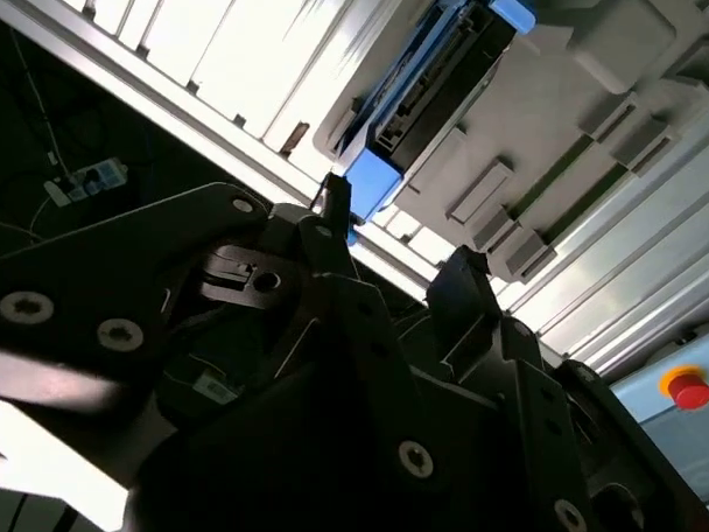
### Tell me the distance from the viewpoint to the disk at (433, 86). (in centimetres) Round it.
The disk at (433, 86) sits about 18 centimetres away.

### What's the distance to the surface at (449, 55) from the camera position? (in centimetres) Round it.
Looks like 17 centimetres.

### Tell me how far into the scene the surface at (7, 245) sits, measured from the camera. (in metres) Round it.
1.37 metres, roughly.

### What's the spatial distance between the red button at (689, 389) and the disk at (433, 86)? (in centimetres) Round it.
Approximately 36 centimetres.

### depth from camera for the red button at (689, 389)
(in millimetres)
379 millimetres, roughly.

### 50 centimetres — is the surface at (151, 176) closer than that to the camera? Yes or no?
no

